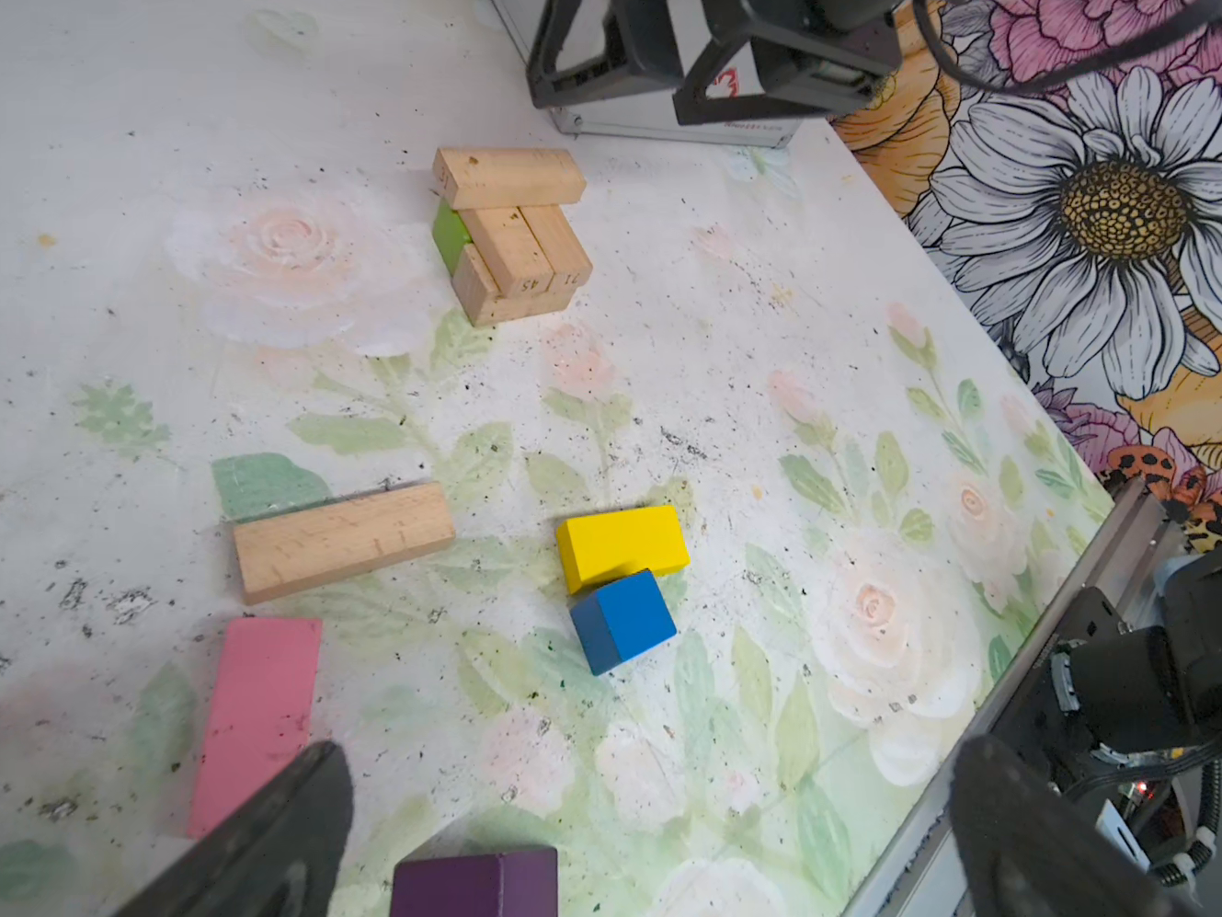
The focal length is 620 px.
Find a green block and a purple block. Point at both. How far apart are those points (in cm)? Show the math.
Green block: pixel (448, 225), depth ≈ 32.9 cm
Purple block: pixel (472, 908), depth ≈ 19.5 cm
Offset in the image plane ≈ 24.6 cm
Depth offset = 32.9 - 19.5 = 13.4 cm
Straight-line distance = sqrt(offset in the image plane^2 + depth offset^2) = sqrt(24.6^2 + 13.4^2) = 28.0 cm
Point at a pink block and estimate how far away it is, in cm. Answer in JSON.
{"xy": [257, 724], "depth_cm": 19.9}
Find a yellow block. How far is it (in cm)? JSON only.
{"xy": [619, 544], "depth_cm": 29.2}
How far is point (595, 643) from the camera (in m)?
0.267
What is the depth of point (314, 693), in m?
0.223
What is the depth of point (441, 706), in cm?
24.0
